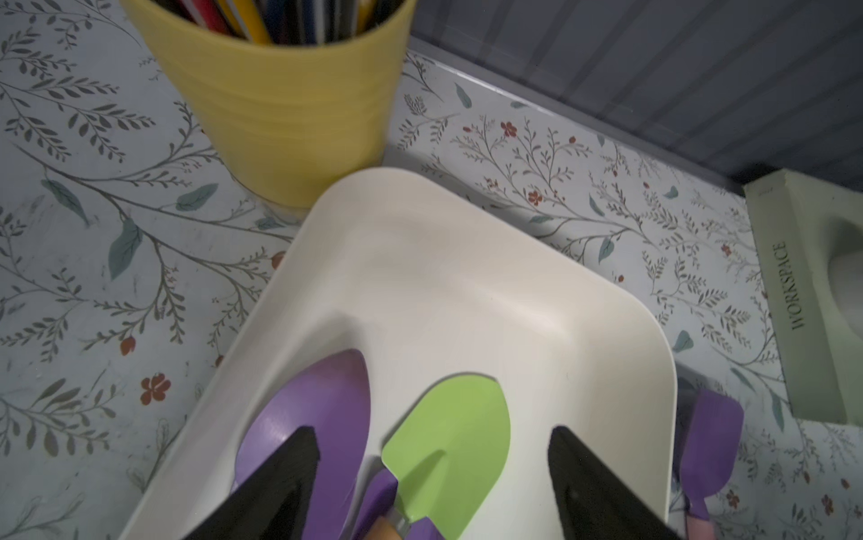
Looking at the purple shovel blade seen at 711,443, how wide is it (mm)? 46
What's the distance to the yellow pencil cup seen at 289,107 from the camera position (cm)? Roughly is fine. 12
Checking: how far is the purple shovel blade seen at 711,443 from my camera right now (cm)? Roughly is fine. 27
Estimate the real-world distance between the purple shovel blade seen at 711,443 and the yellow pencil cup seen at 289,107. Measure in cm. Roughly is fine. 40
